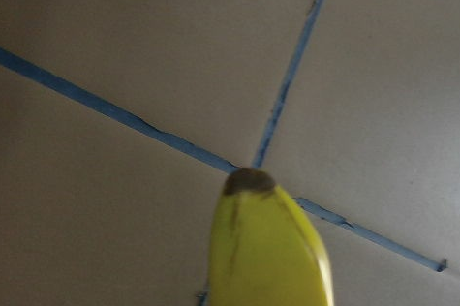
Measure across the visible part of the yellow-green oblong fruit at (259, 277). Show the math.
Actual size ≈ 4.4 cm
Edges: (209, 281), (329, 273)
Size in pixels = √((329 - 209)² + (281 - 273)²) = 120 px
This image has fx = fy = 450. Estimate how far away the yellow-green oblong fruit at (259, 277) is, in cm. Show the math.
Distance from the camera = focal length · actual size / size in pixels = 450 · 4.4 / 120 = 16.5 cm
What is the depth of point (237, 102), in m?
0.39
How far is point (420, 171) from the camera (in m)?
0.52
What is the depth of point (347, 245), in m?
0.47
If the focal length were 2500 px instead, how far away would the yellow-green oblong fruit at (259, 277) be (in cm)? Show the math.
Distance from the camera = focal length · actual size / size in pixels = 2500 · 4.4 / 120 = 91.7 cm
